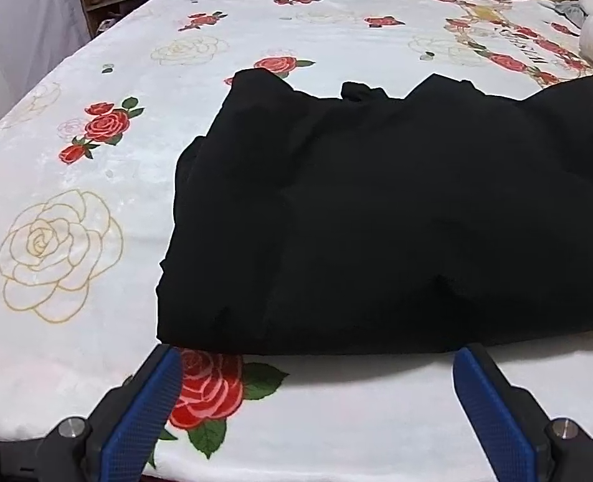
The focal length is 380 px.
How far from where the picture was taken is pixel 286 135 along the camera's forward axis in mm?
369

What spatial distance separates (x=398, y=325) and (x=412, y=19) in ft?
3.160

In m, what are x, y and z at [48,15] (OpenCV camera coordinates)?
(-1.171, -1.042, 1.271)

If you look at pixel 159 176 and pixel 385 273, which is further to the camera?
pixel 159 176

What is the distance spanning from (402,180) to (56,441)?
28.9cm

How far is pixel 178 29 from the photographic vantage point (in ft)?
2.965

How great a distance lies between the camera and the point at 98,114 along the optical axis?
58.9 centimetres

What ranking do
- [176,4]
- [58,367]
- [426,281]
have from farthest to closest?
[176,4]
[58,367]
[426,281]

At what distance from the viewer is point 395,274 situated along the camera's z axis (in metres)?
0.262

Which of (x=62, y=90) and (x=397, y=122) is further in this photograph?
(x=62, y=90)

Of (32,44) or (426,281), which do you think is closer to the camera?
(426,281)

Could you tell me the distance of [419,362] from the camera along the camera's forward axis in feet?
0.977

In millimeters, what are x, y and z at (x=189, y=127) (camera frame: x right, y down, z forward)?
(-164, -172, 550)

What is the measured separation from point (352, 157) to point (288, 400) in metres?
0.221

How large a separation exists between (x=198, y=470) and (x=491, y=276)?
0.864 feet

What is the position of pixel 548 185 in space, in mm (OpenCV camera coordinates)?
(217, -48, 277)

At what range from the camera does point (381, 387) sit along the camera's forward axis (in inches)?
11.35

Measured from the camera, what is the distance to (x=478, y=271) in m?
0.255

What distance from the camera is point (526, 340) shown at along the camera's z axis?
0.962ft

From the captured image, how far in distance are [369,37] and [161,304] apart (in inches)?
30.65

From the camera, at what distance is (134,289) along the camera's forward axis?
0.364 meters

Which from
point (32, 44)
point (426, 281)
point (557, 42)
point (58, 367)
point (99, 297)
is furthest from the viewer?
point (32, 44)

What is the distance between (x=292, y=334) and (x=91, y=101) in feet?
2.023
